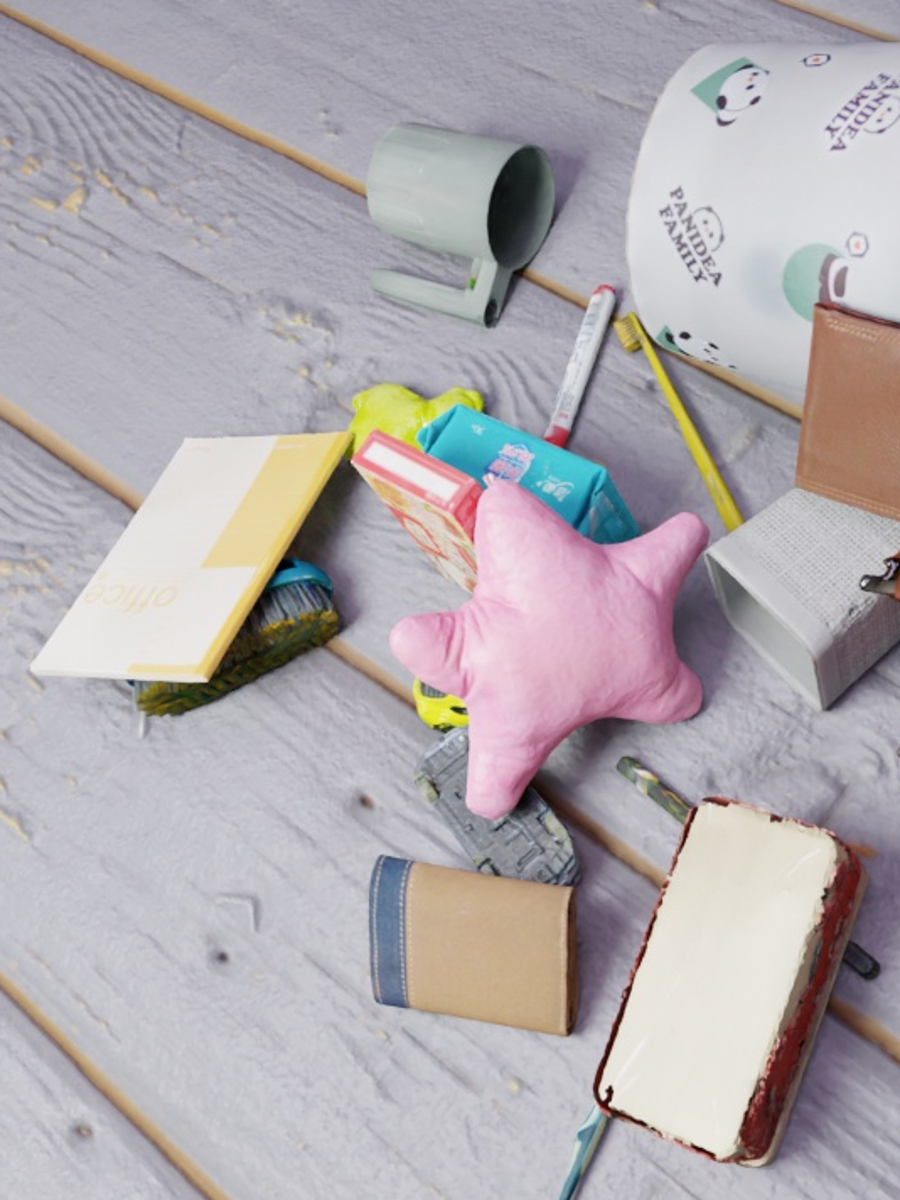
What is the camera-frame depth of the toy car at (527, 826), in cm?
87.6
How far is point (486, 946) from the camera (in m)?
0.816
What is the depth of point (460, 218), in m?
1.010
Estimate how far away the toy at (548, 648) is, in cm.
84.2
